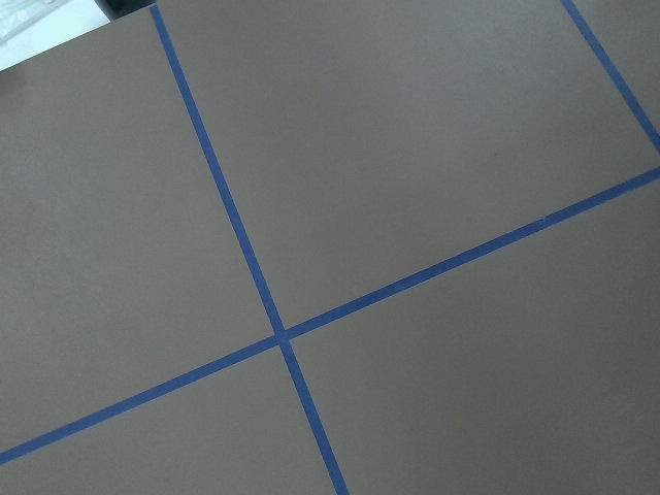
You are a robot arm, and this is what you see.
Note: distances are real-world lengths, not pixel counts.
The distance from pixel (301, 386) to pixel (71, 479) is 22.6 centimetres.
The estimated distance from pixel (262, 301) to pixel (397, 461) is 18.5 centimetres.
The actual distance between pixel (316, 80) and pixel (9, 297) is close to 37.9 centimetres.
